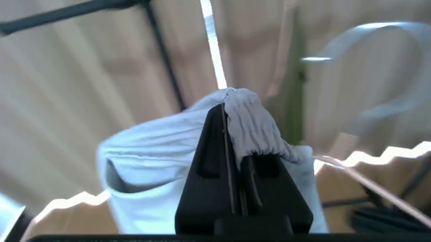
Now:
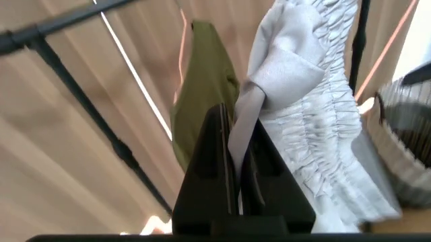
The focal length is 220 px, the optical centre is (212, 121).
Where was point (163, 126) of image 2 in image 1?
hidden
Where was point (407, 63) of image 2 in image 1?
out of view
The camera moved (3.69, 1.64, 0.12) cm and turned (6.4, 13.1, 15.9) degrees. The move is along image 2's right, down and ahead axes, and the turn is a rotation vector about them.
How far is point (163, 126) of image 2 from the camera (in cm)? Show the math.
Match in image 1: hidden, so can't triangulate
Depth by eye ~ 85.0 cm
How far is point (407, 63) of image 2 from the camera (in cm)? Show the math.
Match in image 1: out of view, so can't triangulate
Depth by eye ~ 114.7 cm
